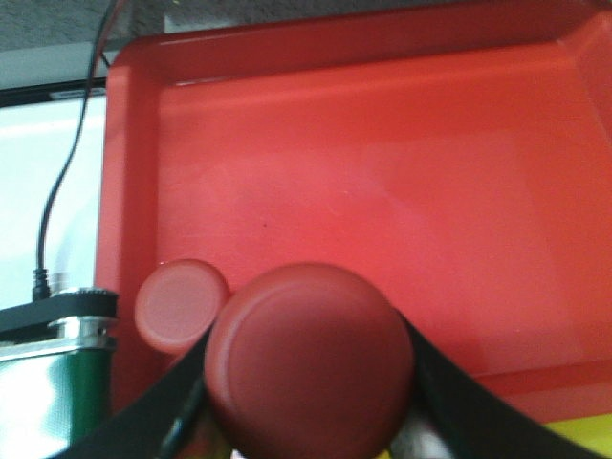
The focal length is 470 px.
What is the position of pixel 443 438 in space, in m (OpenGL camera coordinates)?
(0.018, -0.030, -0.065)

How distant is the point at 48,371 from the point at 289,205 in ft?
0.510

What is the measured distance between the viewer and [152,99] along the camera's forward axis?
0.329 metres

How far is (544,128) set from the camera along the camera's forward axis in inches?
12.17

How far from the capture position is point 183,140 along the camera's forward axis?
318 mm

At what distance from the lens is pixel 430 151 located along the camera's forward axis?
0.305 metres

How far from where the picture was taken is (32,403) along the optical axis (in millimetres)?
188

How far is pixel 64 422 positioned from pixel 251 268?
0.400 feet

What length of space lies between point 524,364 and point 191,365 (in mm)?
214

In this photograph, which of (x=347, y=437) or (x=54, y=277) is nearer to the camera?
(x=347, y=437)

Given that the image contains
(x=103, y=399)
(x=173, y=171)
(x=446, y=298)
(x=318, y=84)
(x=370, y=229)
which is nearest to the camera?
(x=103, y=399)

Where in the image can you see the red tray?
[402,182]

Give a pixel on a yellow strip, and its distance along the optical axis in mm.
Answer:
(583, 436), 226 mm

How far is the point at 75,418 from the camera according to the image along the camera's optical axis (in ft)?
0.616

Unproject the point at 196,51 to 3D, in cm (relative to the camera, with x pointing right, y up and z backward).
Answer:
(-7.4, 11.1, -31.1)

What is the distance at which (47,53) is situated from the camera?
1.007 ft

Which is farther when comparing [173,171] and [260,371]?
[173,171]

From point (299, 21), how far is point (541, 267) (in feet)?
0.687

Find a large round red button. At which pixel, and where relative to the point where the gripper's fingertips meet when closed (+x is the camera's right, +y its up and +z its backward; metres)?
(308,361), offset (-0.001, 0.008, 0.038)

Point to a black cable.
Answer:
(43, 233)

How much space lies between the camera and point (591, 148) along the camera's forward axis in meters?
0.301
